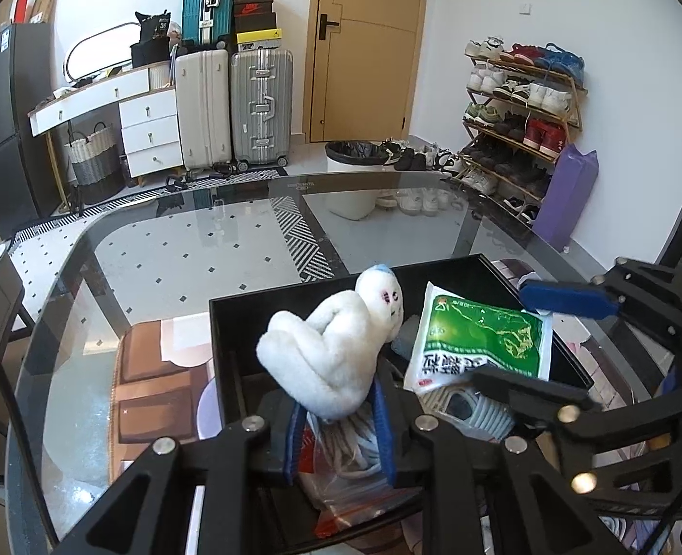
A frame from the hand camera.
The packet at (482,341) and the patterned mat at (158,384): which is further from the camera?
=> The patterned mat is further away.
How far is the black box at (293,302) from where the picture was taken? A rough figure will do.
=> Somewhere near 15cm.
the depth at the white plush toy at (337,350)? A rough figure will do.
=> Roughly 9cm.
